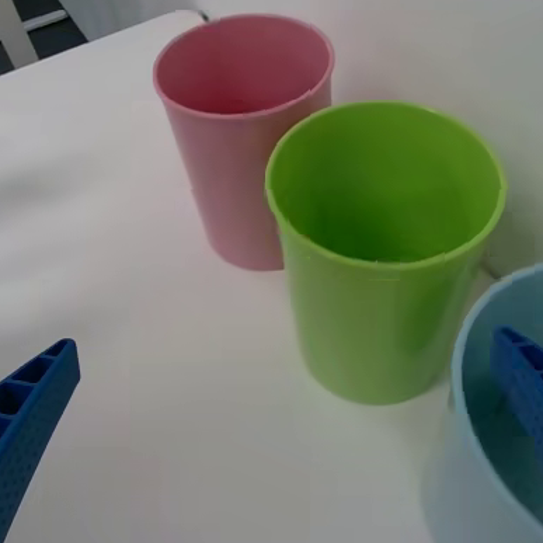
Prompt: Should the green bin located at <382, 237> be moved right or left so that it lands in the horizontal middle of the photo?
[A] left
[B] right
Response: A

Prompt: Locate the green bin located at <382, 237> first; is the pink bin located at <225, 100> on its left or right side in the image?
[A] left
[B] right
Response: A

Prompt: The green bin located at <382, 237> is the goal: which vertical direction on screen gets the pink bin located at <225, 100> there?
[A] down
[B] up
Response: A

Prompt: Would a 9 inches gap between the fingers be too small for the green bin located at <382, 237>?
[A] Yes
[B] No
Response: B

